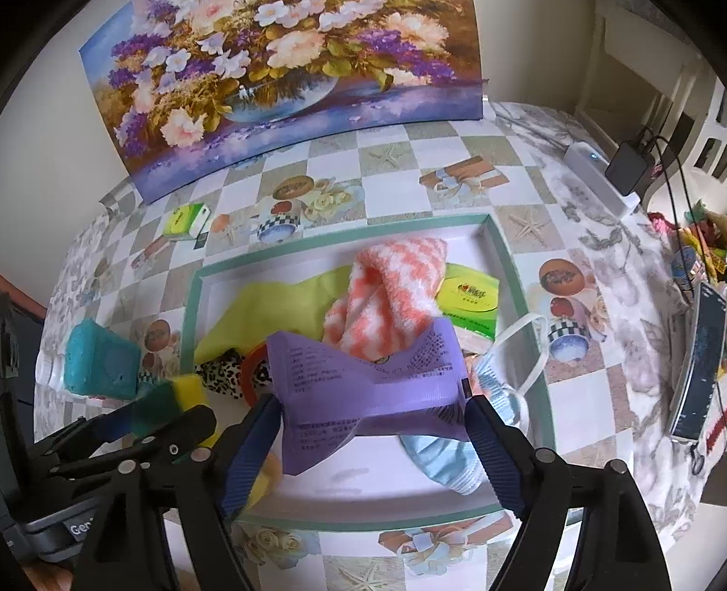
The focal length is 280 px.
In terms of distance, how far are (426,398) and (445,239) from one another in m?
0.18

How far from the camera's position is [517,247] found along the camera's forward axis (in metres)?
0.24

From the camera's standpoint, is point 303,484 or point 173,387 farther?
point 303,484

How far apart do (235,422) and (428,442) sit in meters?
0.16

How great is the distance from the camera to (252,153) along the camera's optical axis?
14.52 inches

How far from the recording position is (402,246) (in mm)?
172

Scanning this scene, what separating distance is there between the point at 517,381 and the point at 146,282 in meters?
0.45

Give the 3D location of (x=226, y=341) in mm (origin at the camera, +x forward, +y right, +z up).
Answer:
(193, -103, -33)

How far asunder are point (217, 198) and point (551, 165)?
453 millimetres

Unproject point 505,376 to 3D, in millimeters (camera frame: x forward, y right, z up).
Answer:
(192, 109, -61)

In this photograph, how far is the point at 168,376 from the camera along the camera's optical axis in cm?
24.5

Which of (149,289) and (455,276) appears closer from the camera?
(455,276)

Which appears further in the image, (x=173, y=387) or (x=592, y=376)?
(x=592, y=376)

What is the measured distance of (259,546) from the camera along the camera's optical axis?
0.528 feet

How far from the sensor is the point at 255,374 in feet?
0.61

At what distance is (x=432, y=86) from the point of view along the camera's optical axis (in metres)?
0.30

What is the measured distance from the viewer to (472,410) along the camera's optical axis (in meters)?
0.09

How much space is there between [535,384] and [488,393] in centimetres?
4.0

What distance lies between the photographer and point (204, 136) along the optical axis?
0.33m

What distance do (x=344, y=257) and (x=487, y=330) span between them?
0.14 m

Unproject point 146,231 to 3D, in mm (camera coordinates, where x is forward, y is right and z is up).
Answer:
(366, -365, 117)

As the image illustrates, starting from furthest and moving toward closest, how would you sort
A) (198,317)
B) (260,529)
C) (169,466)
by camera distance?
(198,317)
(260,529)
(169,466)

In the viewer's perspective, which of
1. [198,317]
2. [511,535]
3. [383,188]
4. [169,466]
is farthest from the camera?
[383,188]
